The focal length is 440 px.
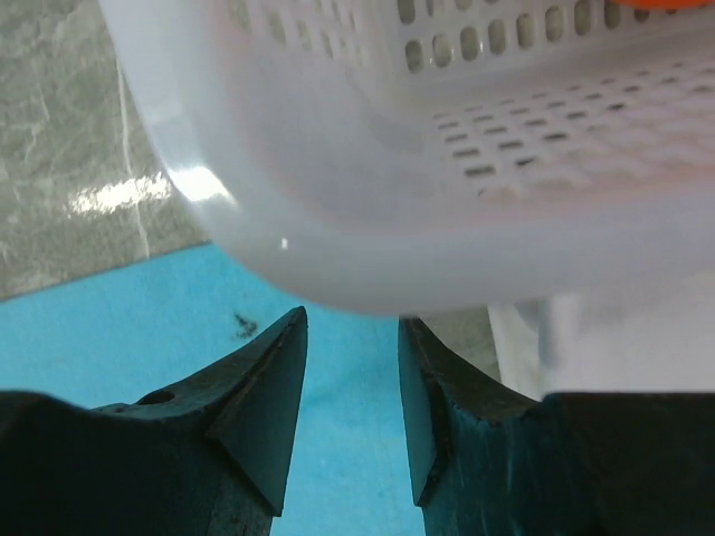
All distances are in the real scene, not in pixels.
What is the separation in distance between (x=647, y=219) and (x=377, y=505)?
19.3 centimetres

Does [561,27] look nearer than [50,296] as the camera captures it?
Yes

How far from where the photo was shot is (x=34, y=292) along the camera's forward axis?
7.51 inches

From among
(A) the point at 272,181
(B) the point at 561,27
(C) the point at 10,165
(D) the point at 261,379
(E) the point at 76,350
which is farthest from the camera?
(E) the point at 76,350

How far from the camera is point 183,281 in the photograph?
0.186 metres

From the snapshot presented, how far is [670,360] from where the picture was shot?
0.161 meters

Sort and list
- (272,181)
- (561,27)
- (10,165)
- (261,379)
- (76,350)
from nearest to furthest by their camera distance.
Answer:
(272,181) → (261,379) → (561,27) → (10,165) → (76,350)

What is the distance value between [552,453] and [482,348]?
15.8cm

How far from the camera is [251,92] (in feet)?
0.242

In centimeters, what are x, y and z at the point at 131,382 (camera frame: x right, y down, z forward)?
(-10.8, 5.4, 20.1)

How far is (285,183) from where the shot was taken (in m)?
0.069

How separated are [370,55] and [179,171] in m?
0.097

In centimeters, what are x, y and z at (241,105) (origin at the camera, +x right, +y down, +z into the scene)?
(-2.0, -2.6, 7.0)

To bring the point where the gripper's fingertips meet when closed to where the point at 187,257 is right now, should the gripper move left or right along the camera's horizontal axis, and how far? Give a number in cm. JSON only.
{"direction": "left", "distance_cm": 6.9}

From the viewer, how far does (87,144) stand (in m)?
0.172

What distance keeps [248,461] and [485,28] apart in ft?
0.477

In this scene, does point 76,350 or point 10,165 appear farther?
point 76,350

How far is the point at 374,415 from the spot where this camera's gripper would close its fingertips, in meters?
0.070

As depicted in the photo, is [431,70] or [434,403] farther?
[431,70]

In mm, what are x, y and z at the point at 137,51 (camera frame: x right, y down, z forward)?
(-34, -31, 64)

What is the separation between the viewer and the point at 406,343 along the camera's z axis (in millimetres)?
122

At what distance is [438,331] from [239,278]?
0.284 feet

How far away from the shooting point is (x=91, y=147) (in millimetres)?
172

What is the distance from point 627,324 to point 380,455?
11.9 centimetres

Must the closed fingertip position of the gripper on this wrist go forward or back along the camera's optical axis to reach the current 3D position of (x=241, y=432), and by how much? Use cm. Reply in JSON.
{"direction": "back", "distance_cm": 7.2}

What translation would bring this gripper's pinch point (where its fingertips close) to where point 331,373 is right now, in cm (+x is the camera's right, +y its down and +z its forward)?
(-1.0, 2.9, 4.5)

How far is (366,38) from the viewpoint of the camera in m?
0.141
